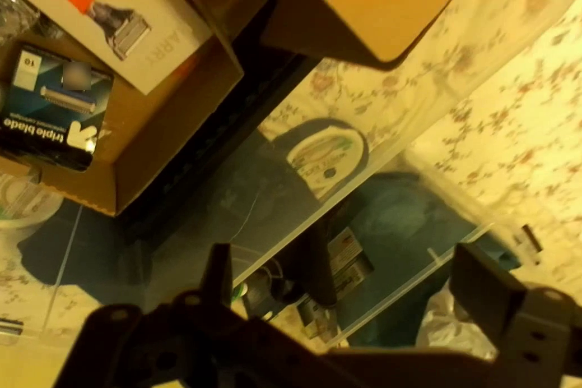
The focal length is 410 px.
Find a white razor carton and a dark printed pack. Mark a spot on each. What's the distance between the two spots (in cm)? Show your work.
White razor carton: at (142, 34), depth ≈ 43.8 cm
Dark printed pack: at (52, 114), depth ≈ 47.4 cm
Difference across the image ≈ 13.8 cm
Depth difference = 47.4 − 43.8 = 3.6 cm
Straight-line distance = √(difference across the image² + depth difference²) = √(13.8² + 3.6²) = 14.3 cm
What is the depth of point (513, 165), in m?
0.81
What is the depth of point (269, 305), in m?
0.71
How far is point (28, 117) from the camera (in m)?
0.47
